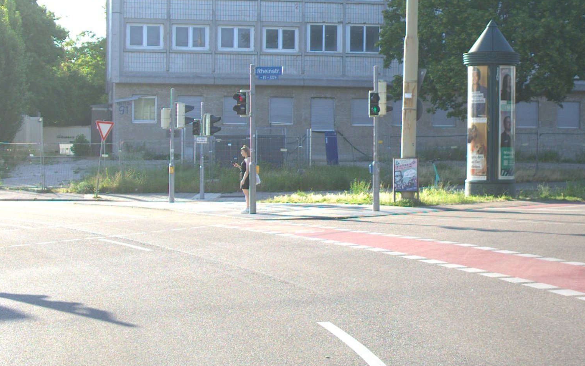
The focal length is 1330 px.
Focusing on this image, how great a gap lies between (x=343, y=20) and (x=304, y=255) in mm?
50299

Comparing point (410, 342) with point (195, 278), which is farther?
point (195, 278)

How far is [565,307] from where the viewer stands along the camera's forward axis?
41.6ft

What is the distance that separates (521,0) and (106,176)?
17.6m

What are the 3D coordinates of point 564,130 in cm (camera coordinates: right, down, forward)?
(1440, -276, 7033)

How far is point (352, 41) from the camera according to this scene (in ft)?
225

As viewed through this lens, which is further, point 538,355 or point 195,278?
point 195,278

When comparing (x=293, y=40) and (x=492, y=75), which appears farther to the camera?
(x=293, y=40)

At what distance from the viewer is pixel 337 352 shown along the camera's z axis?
10.2 metres

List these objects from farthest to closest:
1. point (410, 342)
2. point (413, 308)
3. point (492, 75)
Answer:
point (492, 75) > point (413, 308) > point (410, 342)

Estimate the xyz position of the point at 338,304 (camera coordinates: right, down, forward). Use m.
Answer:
(0.46, 1.20, 13.31)

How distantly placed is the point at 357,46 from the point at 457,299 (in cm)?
5570

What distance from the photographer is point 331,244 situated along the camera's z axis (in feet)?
68.9

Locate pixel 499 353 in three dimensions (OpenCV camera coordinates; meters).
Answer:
(1.58, 1.29, 10.17)

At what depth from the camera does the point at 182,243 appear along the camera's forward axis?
21658 mm

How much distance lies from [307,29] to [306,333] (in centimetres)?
5762

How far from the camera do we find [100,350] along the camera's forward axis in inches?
411

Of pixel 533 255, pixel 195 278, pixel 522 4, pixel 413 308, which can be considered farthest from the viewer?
pixel 522 4

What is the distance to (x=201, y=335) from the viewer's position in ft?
37.0

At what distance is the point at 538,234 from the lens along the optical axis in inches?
896

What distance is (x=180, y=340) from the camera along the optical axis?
1081 centimetres

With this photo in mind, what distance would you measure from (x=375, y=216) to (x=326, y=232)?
196 inches

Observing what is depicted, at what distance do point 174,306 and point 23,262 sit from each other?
5.51 m
